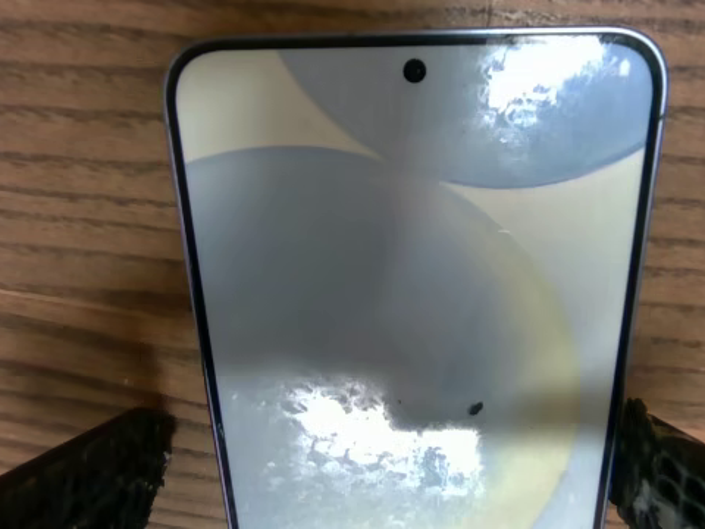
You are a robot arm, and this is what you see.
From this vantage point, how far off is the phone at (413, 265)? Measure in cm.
roughly 7.7 centimetres
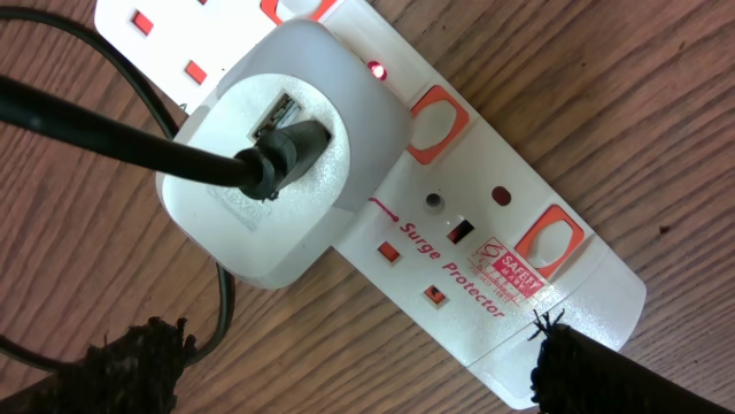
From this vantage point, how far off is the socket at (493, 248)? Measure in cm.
roughly 12.1 centimetres
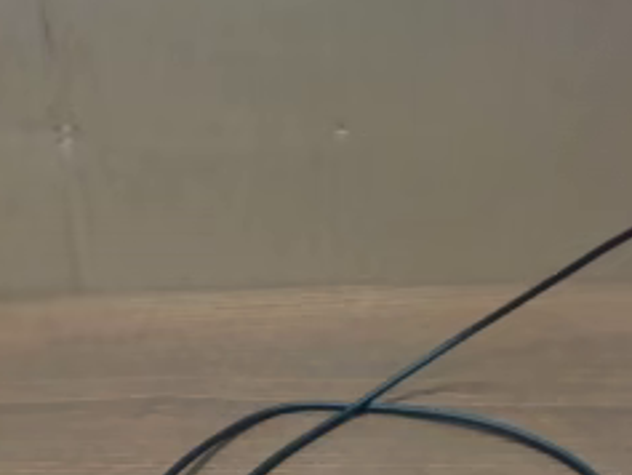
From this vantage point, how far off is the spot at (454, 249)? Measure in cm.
roughly 63.5 centimetres
